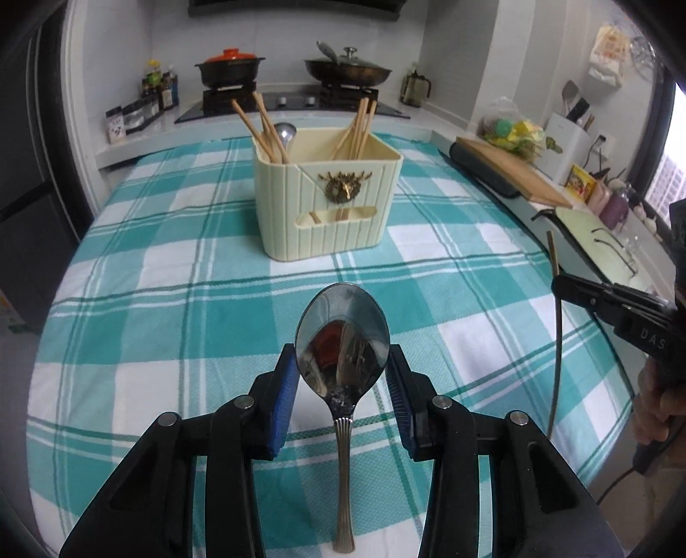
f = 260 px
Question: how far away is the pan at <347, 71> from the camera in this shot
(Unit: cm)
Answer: Roughly 64.3 cm.

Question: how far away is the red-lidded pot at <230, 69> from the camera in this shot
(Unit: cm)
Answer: Roughly 57.1 cm.

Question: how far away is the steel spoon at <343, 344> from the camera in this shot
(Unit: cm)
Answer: Roughly 10.3 cm.

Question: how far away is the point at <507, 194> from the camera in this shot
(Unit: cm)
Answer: Roughly 46.6 cm.

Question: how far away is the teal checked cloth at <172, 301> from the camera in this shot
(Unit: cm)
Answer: Roughly 24.8 cm.

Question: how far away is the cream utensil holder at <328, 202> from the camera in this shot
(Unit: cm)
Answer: Roughly 26.5 cm.

